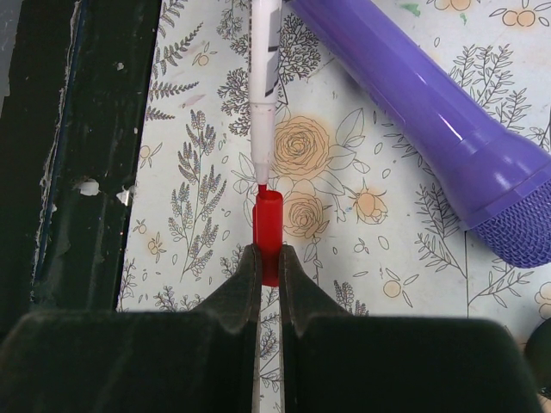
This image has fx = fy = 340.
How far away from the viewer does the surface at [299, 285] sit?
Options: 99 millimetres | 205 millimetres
99 millimetres
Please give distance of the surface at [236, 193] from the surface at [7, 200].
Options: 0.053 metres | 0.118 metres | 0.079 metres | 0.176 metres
0.176 metres
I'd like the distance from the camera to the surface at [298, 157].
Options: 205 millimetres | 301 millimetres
205 millimetres
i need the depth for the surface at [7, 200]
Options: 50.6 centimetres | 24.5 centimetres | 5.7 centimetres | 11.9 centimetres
24.5 centimetres
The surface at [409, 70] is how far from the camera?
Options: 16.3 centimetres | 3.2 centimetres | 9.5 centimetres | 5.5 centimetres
16.3 centimetres
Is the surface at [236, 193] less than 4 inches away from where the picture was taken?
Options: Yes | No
No
